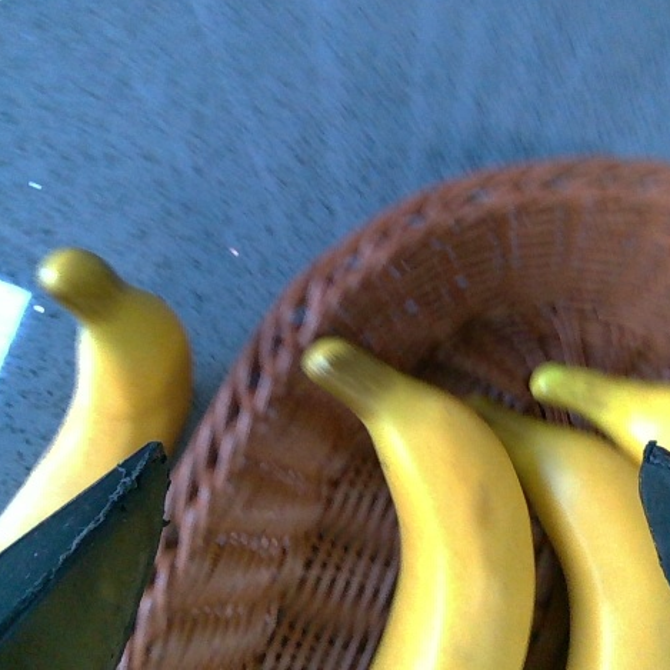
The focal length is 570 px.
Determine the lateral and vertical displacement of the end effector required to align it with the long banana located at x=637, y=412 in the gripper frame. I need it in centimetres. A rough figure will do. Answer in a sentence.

In the end effector's frame, pointing the fingers straight at the long banana located at x=637, y=412 calls for a shift of 9 cm to the right and 6 cm down.

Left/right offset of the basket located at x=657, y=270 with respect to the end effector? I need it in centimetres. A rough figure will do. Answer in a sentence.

Taken left-right from the claw, the basket located at x=657, y=270 is located 10 cm to the right.

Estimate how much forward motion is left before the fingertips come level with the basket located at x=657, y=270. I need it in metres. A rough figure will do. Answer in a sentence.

In the gripper's forward direction, the gap from the tips to the basket located at x=657, y=270 measures 0.11 m.

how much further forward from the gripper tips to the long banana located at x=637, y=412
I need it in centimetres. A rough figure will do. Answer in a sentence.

The forward distance from the fingertips along the approach axis to the long banana located at x=637, y=412 is 9 cm.

